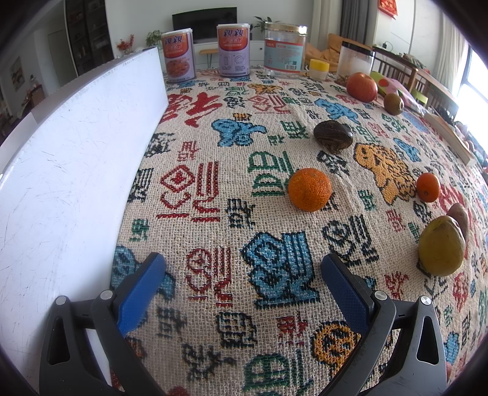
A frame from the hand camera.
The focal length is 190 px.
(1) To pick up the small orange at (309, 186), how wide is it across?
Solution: 31 millimetres
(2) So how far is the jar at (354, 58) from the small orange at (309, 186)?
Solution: 407 millimetres
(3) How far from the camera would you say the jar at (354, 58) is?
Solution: 273 millimetres
